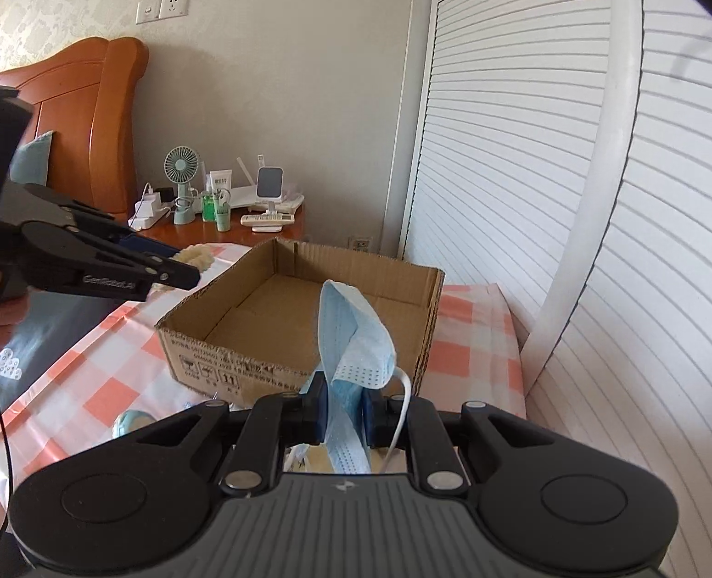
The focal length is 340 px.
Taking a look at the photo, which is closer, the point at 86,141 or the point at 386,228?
the point at 86,141

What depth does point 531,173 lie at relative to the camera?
0.46 m

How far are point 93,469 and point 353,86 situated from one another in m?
1.08

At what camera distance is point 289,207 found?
916 millimetres

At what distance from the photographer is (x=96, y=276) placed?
130 mm

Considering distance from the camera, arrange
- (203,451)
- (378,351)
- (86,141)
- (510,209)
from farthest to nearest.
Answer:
(86,141) → (510,209) → (378,351) → (203,451)

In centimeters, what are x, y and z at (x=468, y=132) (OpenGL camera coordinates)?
(24.6, 34.3, -66.7)

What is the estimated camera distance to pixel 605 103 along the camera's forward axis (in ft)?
0.84

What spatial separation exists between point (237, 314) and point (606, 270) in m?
0.44

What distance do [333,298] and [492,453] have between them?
0.263ft

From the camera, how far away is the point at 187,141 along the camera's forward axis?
911 millimetres

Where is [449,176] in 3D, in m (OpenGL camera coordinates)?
(0.227, 0.273, -0.781)

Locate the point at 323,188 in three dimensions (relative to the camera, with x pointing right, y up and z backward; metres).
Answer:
(-0.102, 0.324, -1.074)

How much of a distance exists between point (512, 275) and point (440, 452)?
0.53 m

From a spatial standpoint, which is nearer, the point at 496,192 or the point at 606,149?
the point at 606,149

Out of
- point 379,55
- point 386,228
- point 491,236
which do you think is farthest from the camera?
point 386,228

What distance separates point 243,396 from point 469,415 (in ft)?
0.87

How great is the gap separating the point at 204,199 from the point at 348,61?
0.59 metres

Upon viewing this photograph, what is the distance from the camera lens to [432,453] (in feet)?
0.21

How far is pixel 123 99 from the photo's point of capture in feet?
2.18

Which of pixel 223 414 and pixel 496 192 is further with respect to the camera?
pixel 496 192

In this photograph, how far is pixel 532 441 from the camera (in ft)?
0.22

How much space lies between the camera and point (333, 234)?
1.17 metres
